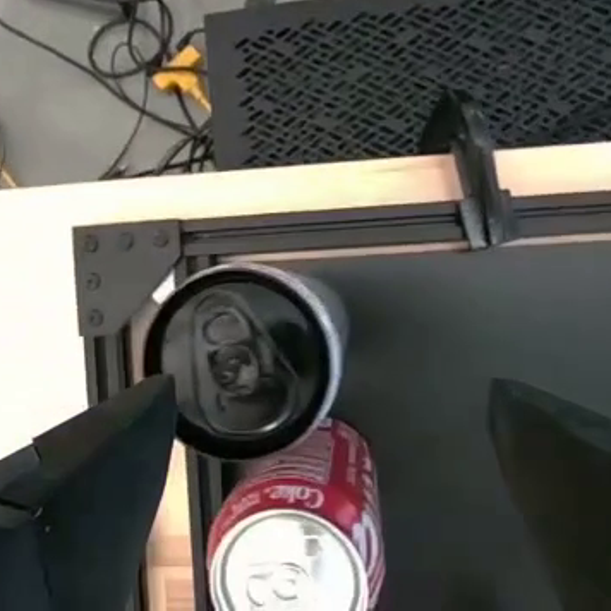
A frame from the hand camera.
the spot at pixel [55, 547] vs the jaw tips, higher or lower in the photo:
lower
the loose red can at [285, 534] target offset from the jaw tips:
left 0.009 meters; down 0.079 meters; forward 0.051 meters
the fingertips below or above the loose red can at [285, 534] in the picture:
above
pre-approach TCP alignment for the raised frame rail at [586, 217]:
right 0.142 meters; up 0.003 meters
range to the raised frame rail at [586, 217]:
0.276 meters
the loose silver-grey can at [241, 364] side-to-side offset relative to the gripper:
left 0.021 meters
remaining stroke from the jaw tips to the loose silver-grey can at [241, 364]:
0.040 meters
